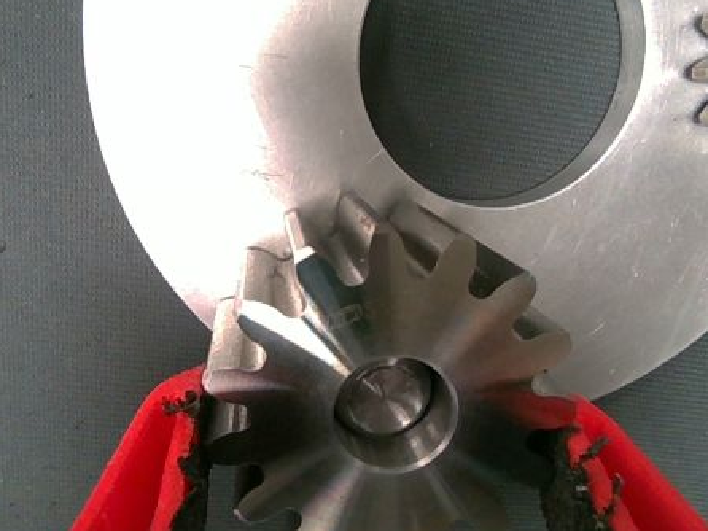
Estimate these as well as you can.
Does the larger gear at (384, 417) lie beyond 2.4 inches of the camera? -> Yes
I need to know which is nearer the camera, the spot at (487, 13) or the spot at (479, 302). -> The spot at (479, 302)
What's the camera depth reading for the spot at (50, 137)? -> 4.0 inches
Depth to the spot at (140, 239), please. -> 4.0 inches
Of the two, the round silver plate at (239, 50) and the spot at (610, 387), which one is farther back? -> The spot at (610, 387)
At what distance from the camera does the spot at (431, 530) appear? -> 3.4 inches
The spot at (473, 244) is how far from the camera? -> 3.1 inches
